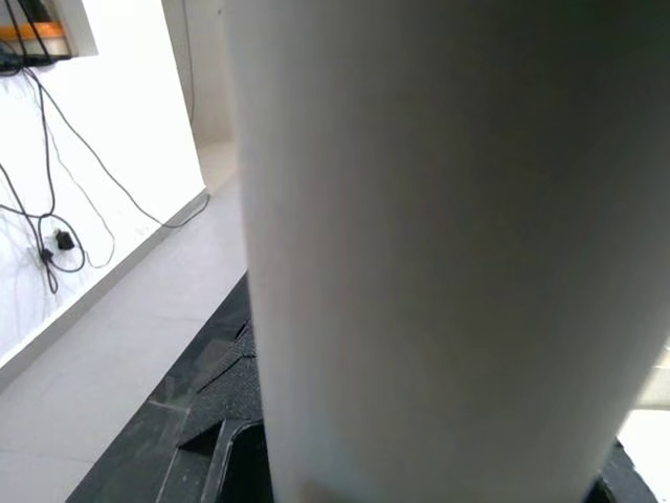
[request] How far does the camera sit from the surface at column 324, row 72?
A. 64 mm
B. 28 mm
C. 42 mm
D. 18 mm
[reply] C.
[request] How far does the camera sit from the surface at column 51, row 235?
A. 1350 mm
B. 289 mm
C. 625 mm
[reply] A.
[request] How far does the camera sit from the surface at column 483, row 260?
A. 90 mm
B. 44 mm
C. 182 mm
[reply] B.
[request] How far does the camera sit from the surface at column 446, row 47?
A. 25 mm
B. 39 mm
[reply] B.
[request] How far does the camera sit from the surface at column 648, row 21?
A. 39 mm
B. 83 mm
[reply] A.
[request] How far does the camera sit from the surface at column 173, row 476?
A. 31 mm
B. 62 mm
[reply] B.
